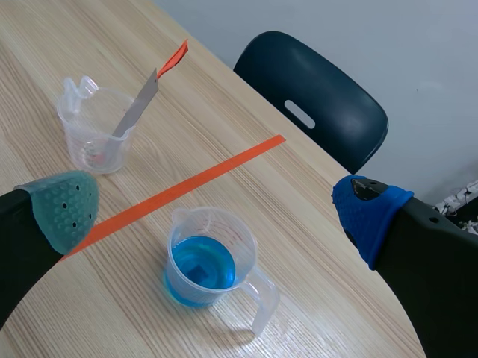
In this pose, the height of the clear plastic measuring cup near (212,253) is 8.5 centimeters.
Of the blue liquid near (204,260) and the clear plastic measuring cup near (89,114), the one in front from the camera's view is the blue liquid.
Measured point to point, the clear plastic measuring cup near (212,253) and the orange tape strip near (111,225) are 13.1 centimeters apart.
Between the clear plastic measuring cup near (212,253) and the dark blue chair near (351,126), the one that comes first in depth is the clear plastic measuring cup.
